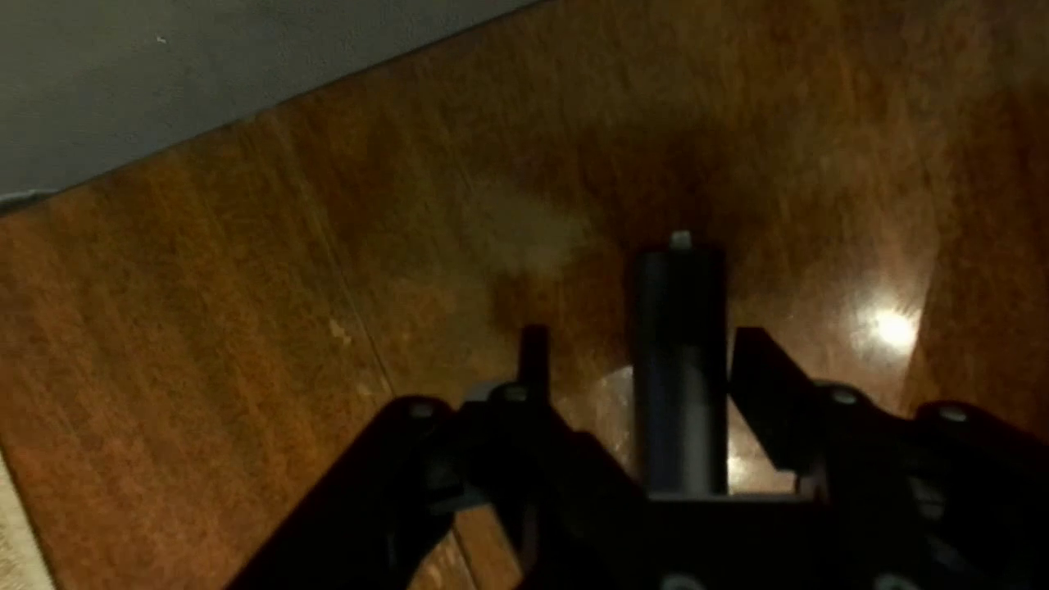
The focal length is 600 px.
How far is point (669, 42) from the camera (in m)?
0.17
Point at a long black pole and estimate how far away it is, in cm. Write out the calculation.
Pixel: (680, 369)
Endpoints: (633, 365), (727, 365)
Size in the image = 727 − 633 = 94 px
Physical size ≈ 2.5 cm
Distance = focal length × physical size ÷ size in the image = 600 × 2.5 ÷ 94 = 16.0 cm
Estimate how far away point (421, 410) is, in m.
0.11
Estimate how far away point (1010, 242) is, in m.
0.17
